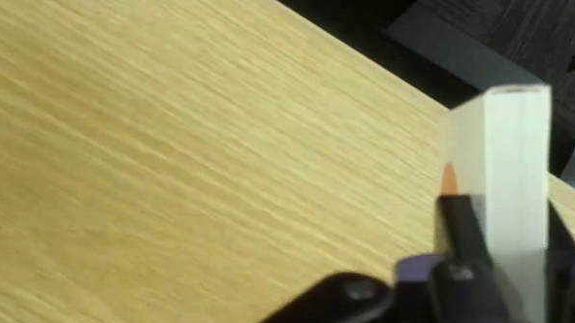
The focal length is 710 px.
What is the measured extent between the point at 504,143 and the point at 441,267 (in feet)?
0.104

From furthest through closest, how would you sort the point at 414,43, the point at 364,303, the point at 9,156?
the point at 414,43, the point at 9,156, the point at 364,303

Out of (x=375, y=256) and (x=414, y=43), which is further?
(x=414, y=43)

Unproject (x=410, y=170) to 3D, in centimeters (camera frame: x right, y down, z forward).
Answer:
(6.0, 0.4, 33.9)

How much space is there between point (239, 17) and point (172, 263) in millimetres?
116

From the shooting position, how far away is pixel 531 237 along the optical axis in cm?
14.2

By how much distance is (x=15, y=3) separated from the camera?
324mm

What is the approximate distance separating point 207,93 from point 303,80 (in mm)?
44

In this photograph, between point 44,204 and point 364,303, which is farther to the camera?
point 44,204

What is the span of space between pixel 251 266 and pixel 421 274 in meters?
0.199

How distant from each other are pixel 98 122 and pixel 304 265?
112mm

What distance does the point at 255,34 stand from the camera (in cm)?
33.5

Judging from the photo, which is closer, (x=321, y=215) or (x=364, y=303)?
(x=364, y=303)

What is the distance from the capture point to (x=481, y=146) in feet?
0.478

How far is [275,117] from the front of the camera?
334 mm

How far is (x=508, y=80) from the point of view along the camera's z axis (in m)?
1.173

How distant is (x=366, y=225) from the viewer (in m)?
0.336

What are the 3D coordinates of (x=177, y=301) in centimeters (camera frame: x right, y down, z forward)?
(-4.8, 6.2, 32.6)

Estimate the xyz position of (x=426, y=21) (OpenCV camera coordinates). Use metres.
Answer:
(0.229, -0.230, 1.152)

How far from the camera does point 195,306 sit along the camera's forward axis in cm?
32.7

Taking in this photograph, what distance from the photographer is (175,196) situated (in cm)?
32.8

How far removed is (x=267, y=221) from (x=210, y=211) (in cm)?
2.6

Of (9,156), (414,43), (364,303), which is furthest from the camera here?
(414,43)
